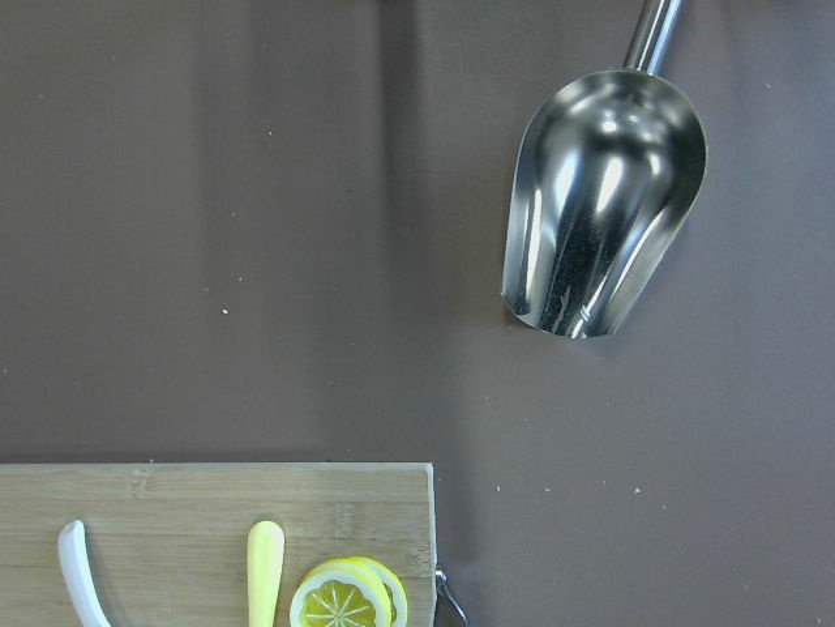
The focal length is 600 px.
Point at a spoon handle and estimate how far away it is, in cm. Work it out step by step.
Position in the image: (656, 20)
Opposite edges: (635, 28), (668, 39)
Apparent size = √((668 − 635)² + (39 − 28)²) = 35 px
True size ≈ 1.8 cm
Depth = focal length × true size / apparent size = 600 × 1.8 / 35 = 30.9 cm
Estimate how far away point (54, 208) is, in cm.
41.1
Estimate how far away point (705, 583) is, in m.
0.35
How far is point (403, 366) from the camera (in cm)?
37.6
